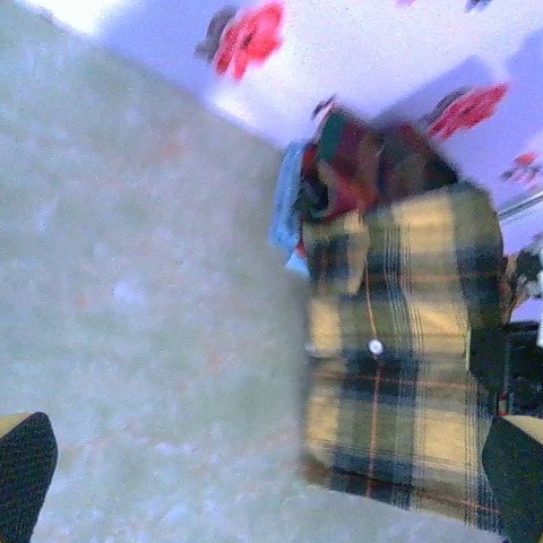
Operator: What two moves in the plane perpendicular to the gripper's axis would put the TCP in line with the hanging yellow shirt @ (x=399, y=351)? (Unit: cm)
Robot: In the end effector's frame, pointing the fingers straight at the hanging yellow shirt @ (x=399, y=351) calls for a shift of 13.1 cm right and 21.6 cm down.
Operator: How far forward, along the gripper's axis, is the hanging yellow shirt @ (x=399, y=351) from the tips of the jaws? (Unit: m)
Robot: Around 0.285 m to go.
